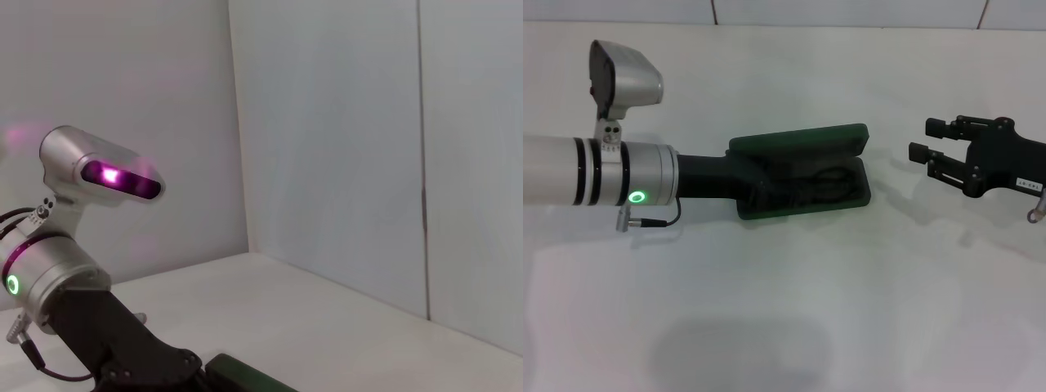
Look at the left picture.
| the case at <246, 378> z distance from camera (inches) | 13 |
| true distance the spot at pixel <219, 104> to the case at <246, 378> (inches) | 22 |
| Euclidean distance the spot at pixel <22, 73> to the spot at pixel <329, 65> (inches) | 16 |
